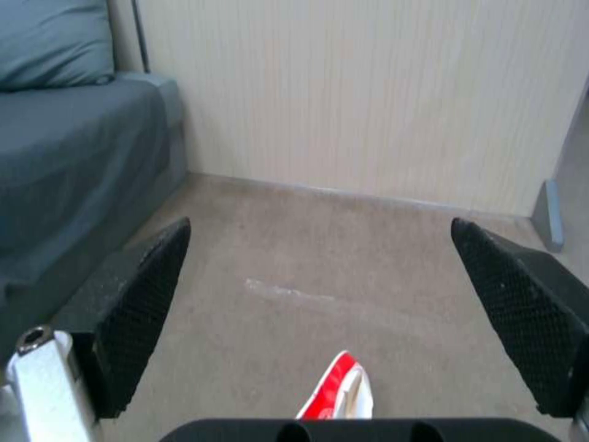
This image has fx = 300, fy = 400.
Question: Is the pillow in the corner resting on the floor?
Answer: No, it's on the sofa or bed.

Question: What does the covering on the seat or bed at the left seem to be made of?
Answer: It seems to be made of fabric.

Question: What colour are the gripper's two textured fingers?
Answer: The gripper's fingers are black.

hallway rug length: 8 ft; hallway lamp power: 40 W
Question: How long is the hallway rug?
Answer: The hallway rug is 8 ft long.

Question: Estimate the distance between the camera and the wrapper located at x=340, y=392.
Answer: 51.3 cm

